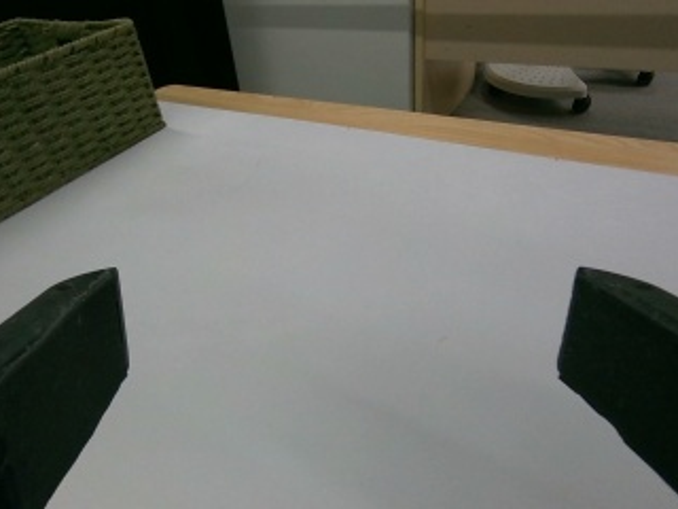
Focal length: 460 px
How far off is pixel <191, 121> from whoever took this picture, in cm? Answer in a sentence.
The depth of pixel <191, 121> is 55.2cm.

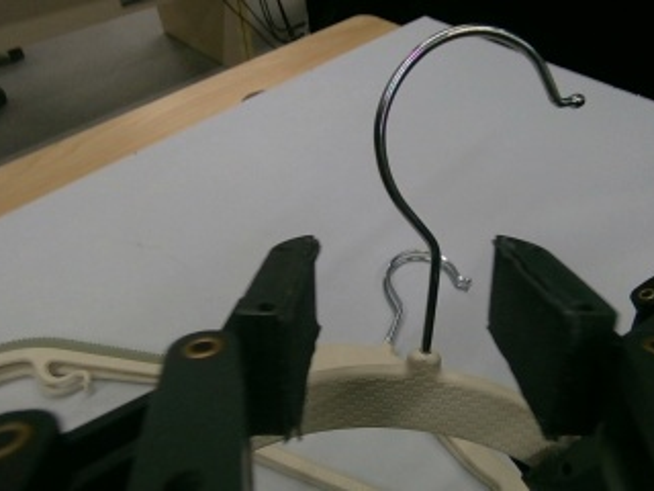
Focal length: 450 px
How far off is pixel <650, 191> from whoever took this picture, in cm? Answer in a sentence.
The depth of pixel <650, 191> is 32.9cm.

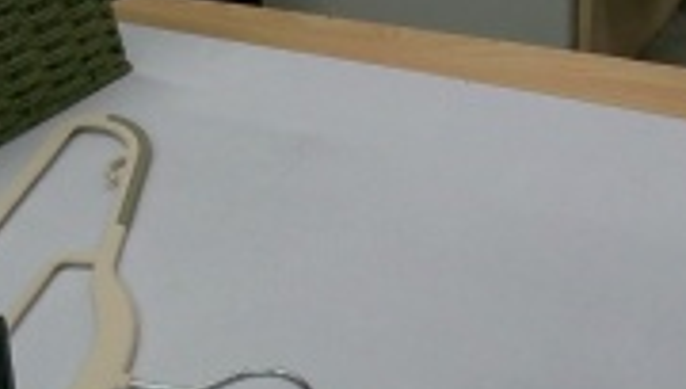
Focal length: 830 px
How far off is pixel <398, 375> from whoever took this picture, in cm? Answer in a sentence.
The depth of pixel <398, 375> is 29.8cm.

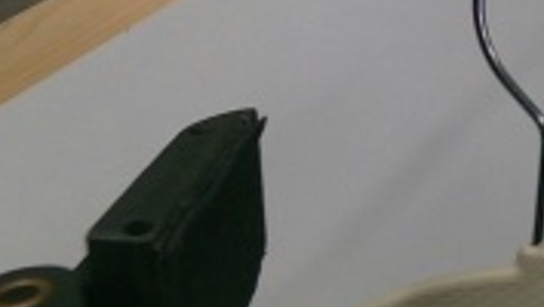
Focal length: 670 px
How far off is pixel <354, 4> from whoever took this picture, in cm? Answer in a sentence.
The depth of pixel <354, 4> is 37.8cm.

